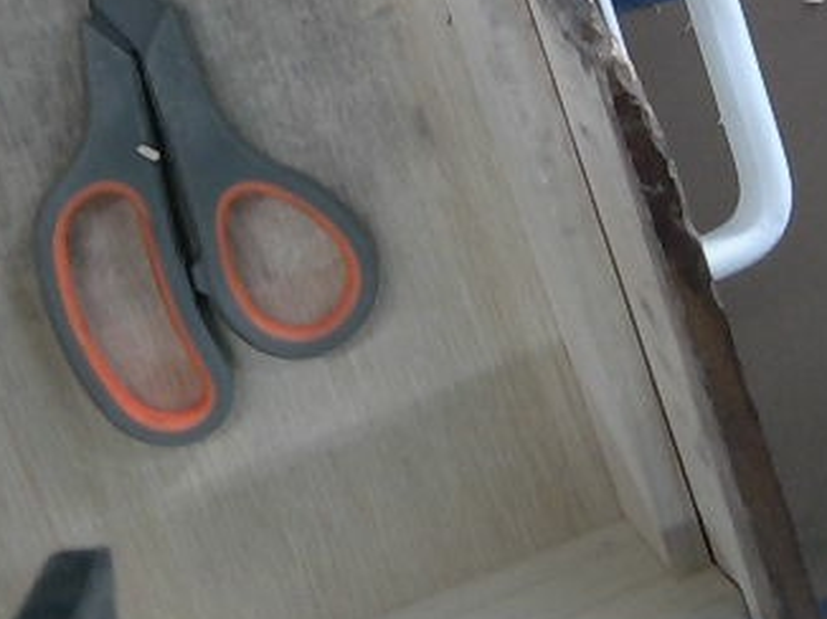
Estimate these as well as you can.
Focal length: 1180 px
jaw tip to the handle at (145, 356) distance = 14.2 cm.
